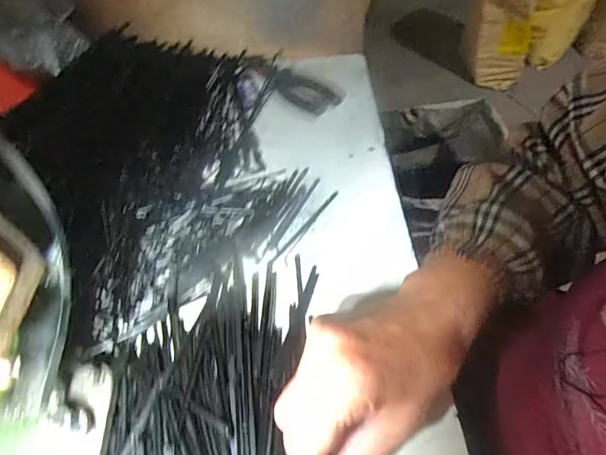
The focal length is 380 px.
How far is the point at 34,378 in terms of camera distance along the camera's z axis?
0.18 m

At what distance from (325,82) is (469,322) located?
1.227 ft

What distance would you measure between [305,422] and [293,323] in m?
0.10

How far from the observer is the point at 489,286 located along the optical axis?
0.771 feet

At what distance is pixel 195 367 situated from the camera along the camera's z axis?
0.26 metres

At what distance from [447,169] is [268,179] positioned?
0.59 m

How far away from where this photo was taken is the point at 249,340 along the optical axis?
27.9cm

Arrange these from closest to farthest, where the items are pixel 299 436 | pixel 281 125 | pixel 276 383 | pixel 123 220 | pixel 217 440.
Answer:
1. pixel 299 436
2. pixel 217 440
3. pixel 276 383
4. pixel 123 220
5. pixel 281 125

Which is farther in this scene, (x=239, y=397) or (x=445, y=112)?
(x=445, y=112)

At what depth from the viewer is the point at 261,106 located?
46.5 cm

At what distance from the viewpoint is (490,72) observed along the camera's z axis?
1.81 m

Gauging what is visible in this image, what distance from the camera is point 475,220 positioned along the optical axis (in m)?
0.25

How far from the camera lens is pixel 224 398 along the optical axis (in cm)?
24.6

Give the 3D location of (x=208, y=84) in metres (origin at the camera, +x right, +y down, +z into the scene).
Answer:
(-0.126, -0.191, 0.505)

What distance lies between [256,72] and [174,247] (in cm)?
31.0

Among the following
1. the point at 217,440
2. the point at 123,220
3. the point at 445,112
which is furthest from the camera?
the point at 445,112

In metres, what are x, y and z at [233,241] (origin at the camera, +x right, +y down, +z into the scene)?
(-0.062, 0.013, 0.341)

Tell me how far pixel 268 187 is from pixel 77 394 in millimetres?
235

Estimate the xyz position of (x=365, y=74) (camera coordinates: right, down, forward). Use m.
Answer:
(0.084, -0.207, 0.513)

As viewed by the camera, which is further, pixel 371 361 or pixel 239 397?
pixel 239 397

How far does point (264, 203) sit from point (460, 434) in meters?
0.24

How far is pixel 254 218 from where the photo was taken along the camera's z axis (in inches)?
14.08
